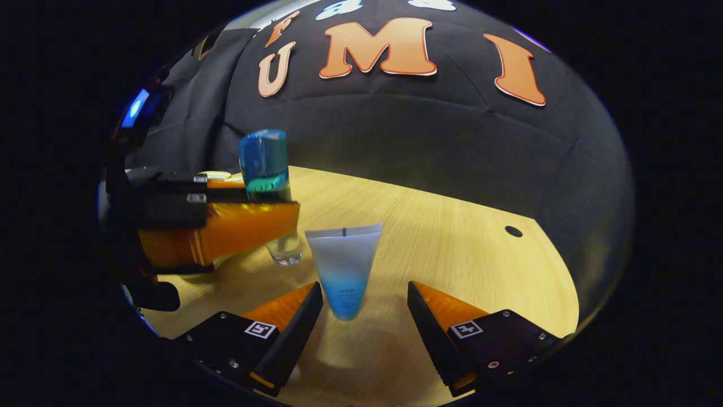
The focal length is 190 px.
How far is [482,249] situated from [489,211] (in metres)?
0.213

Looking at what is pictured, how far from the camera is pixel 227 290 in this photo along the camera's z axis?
0.163m

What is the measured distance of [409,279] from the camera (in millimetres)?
223

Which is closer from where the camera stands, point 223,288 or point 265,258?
point 223,288

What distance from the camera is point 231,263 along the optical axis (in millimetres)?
208

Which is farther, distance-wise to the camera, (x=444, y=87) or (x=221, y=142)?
(x=221, y=142)

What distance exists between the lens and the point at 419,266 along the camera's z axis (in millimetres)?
247

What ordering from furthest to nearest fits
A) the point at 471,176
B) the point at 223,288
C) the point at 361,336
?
the point at 471,176 > the point at 223,288 > the point at 361,336

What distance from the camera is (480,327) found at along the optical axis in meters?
0.058

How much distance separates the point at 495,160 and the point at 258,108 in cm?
90.5

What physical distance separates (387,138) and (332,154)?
20.8 cm

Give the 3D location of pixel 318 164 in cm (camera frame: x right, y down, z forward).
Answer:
(-16.9, -18.4, 63.7)

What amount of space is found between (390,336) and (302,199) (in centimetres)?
38.8

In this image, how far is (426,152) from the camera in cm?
45.4

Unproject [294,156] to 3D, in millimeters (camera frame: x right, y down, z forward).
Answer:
(-280, -232, 662)

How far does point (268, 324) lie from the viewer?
0.226 feet

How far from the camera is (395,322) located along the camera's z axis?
161mm

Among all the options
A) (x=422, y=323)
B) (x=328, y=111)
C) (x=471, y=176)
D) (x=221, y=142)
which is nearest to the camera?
(x=422, y=323)

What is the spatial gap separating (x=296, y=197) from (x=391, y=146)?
0.304m

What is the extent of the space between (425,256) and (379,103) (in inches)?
17.26

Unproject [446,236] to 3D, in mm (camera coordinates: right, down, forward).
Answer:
(154, 60, 318)

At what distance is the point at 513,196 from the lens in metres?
0.392

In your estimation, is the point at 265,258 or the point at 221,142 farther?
the point at 221,142
